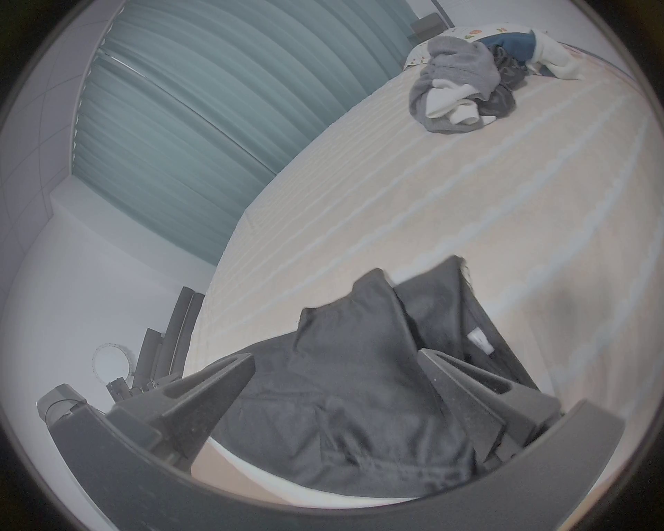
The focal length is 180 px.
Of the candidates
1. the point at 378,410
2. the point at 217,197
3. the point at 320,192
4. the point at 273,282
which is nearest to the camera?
the point at 378,410

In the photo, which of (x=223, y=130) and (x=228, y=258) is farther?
(x=223, y=130)

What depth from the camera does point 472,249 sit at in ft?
0.481

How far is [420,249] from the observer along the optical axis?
0.188m

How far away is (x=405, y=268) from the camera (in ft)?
0.625

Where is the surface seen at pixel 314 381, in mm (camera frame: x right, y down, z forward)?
(-20, 136, 189)

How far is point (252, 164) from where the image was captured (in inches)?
52.87

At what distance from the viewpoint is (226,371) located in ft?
0.209

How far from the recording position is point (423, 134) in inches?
11.00

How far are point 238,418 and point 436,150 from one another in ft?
1.883

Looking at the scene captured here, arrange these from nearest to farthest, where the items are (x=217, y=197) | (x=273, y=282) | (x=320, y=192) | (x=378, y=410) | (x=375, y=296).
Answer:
1. (x=378, y=410)
2. (x=375, y=296)
3. (x=273, y=282)
4. (x=320, y=192)
5. (x=217, y=197)

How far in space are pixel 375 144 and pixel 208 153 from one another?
5.167 ft

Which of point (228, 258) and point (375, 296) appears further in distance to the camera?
point (228, 258)

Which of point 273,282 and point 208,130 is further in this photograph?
point 208,130

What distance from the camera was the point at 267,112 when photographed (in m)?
1.047

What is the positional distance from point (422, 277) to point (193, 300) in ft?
8.073

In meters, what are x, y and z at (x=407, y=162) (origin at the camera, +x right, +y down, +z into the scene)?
(0.134, -0.181, 0.274)

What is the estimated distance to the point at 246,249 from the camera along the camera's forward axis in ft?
2.325

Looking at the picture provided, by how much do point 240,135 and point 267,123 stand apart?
24.7 cm

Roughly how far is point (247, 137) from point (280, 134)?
0.889 feet

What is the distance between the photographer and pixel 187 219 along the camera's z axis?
1654 millimetres

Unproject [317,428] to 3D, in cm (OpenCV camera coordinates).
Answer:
(-1.6, 18.0, 15.5)

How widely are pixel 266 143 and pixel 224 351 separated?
1.482 m
